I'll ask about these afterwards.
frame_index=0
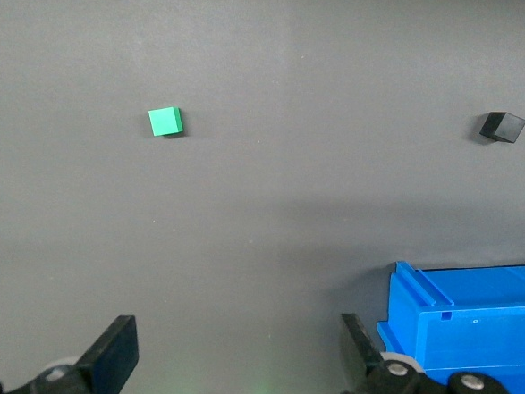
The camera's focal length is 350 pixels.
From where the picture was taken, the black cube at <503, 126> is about 50 centimeters away.
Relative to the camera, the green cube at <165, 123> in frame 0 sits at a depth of 49 centimeters.
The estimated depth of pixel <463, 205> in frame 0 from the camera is 56 centimeters.
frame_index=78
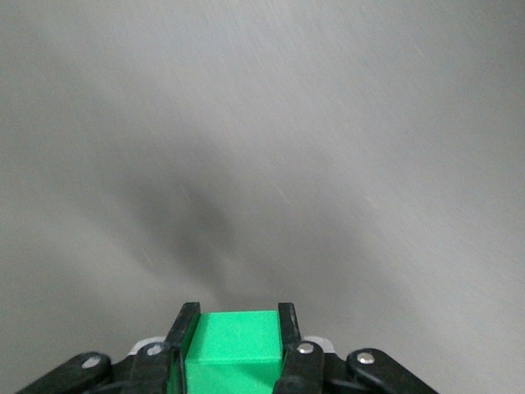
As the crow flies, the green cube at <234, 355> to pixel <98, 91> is 15 centimeters.
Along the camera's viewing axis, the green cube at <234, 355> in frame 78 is 12 centimeters out.
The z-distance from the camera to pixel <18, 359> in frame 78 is 22 centimeters.
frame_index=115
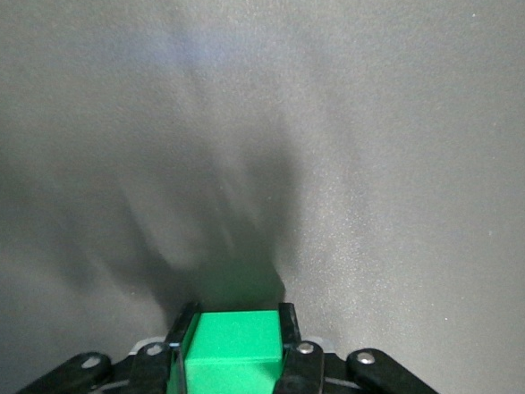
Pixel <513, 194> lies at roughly 15 centimeters from the camera.
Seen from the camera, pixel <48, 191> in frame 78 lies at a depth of 19 centimeters.
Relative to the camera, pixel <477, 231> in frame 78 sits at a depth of 19 centimeters.
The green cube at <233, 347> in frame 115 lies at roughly 13 centimeters from the camera.
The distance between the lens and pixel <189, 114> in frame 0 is 52 centimeters.
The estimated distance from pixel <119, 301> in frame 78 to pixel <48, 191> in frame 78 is 8 centimeters.
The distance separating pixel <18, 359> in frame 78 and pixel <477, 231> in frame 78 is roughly 29 centimeters.
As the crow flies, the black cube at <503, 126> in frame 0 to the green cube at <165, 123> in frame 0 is 49 centimeters.
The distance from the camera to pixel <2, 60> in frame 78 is 18 centimeters.
